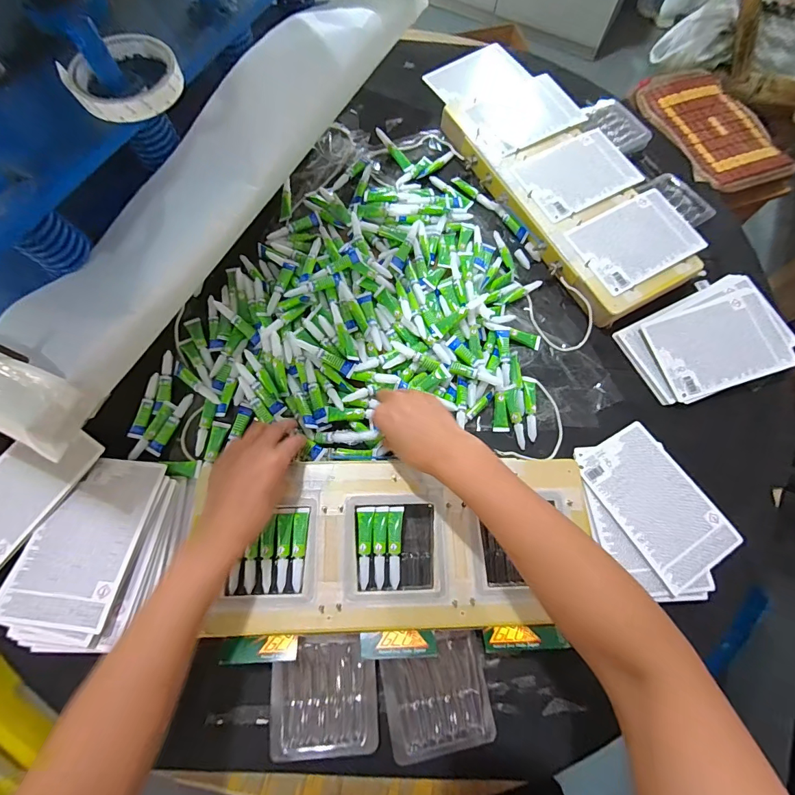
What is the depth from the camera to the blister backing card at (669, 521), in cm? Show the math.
Edge pixels: (588, 448), (701, 591)
Real size across the view ≈ 21.4 cm
Apparent size = √((701 − 588)² + (591 − 448)²) = 182 px
Focal length ≈ 400 px
Depth = focal length × real size ÷ apparent size = 400 × 21.4 ÷ 182 = 47.0 cm
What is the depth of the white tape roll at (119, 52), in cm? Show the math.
Edge pixels: (59, 78), (184, 78)
Real size across the view ≈ 10.9 cm
Apparent size = 184 − 59 = 125 px
Depth = focal length × real size ÷ apparent size = 400 × 10.9 ÷ 125 = 34.9 cm
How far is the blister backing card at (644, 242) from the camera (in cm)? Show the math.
Edge pixels: (585, 267), (682, 216)
Real size across the view ≈ 15.4 cm
Apparent size = √((682 − 585)² + (267 − 216)²) = 110 px
Depth = focal length × real size ÷ apparent size = 400 × 15.4 ÷ 110 = 56.0 cm
